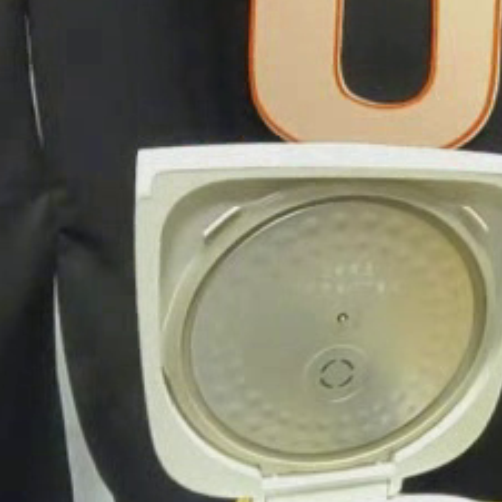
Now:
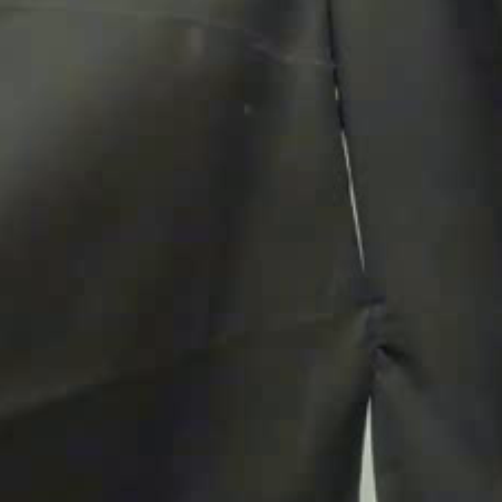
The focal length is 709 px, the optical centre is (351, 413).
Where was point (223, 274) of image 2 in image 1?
out of view
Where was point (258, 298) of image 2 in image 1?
out of view
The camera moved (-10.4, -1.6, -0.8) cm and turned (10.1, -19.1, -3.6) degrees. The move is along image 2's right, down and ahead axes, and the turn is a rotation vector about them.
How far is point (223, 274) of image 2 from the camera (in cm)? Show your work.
Same point in image 1: out of view, so can't triangulate
Depth ≈ 74.0 cm
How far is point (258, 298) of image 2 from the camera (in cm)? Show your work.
Same point in image 1: out of view, so can't triangulate
Depth ≈ 79.2 cm
